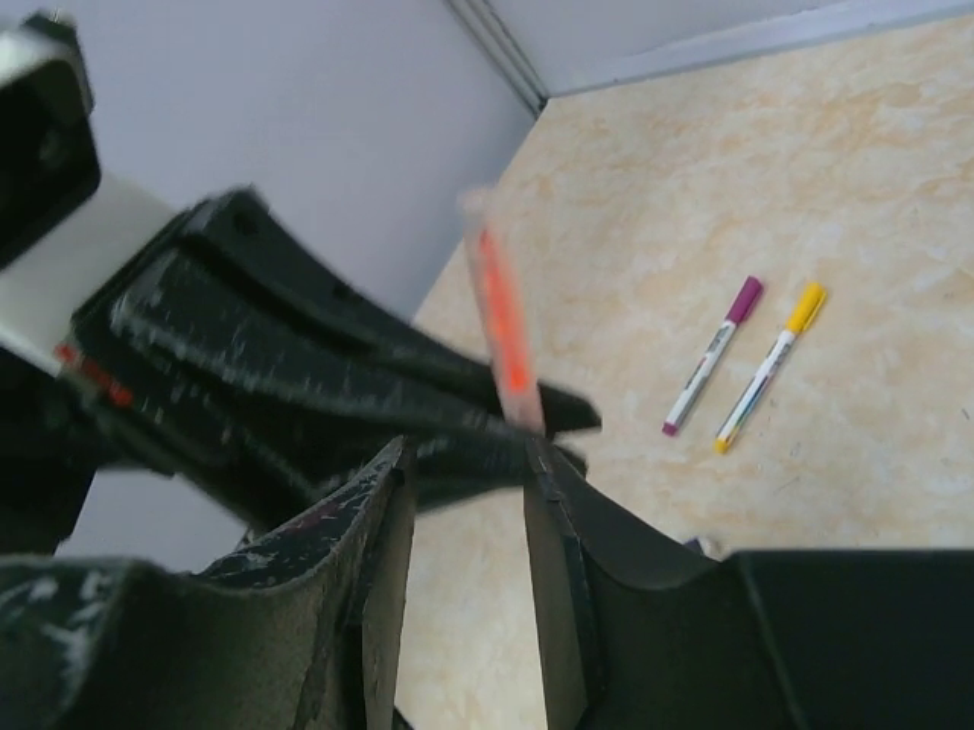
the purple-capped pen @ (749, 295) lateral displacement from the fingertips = right 8 inches
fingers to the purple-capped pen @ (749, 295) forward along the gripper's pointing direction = 10 inches
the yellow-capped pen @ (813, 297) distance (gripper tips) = 14 inches
